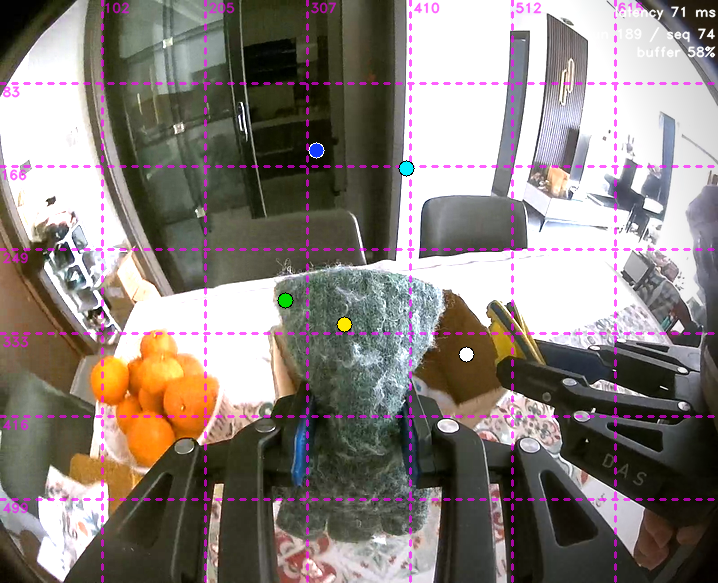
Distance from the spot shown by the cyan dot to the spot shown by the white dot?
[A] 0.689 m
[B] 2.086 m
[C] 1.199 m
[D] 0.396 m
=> [C]
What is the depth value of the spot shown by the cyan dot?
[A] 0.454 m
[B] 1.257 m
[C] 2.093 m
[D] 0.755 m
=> [B]
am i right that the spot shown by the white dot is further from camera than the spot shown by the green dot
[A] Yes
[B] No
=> [A]
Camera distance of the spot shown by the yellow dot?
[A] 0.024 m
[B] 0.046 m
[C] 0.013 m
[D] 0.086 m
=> [D]
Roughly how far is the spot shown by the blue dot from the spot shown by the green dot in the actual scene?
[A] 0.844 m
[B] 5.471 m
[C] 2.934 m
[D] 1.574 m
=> [C]
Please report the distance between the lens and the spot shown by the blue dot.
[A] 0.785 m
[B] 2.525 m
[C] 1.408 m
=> [B]
